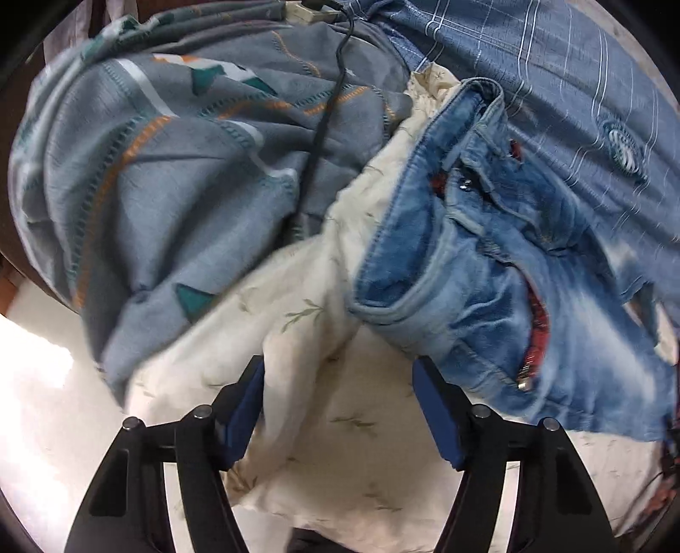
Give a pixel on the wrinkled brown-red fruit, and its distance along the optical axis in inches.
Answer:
not in frame
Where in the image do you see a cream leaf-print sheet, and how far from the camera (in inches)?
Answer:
(340, 446), 5.0 inches
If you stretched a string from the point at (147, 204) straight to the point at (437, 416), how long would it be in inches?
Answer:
5.9
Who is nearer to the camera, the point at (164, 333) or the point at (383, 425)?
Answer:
point at (164, 333)
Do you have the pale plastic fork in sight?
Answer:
no
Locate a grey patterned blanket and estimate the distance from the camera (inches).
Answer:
(169, 169), 3.6 inches
